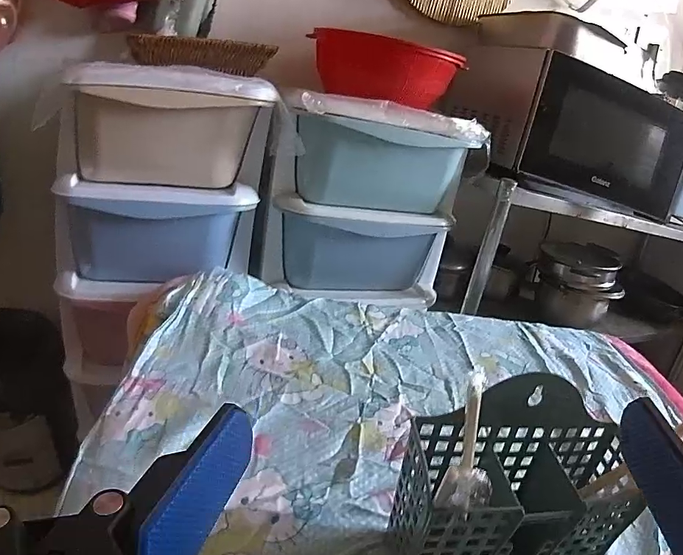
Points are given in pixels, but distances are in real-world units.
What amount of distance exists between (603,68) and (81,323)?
3.654ft

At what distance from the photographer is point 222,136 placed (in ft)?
2.150

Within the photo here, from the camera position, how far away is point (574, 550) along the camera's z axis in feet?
0.866

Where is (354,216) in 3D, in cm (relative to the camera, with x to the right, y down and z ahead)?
(1.9, -9.9, 73.8)

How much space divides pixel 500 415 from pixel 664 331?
52.94 inches

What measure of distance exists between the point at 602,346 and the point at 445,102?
2.259 feet

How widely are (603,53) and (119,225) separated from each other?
37.71 inches

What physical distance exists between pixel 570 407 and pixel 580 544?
10.9 centimetres

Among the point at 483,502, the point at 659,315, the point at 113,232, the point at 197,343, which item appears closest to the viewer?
the point at 483,502

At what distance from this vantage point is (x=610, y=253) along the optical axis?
3.848ft

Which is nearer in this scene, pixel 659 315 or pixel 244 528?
pixel 244 528

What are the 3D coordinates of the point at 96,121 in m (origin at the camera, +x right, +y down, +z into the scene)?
(-0.371, -0.225, 0.575)

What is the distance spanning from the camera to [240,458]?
0.104 meters

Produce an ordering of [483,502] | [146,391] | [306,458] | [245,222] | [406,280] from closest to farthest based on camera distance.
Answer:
[483,502], [306,458], [146,391], [245,222], [406,280]

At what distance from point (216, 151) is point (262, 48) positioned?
0.595 ft

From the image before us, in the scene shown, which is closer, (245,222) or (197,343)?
(197,343)

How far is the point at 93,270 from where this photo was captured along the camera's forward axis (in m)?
0.672

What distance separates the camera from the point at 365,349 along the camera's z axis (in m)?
0.583

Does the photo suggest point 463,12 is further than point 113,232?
Yes

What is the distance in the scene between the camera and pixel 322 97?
25.48 inches

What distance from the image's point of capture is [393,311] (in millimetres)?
700

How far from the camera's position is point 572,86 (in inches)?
28.72

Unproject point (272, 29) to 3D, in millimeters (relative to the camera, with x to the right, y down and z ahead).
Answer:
(-169, -529, 874)
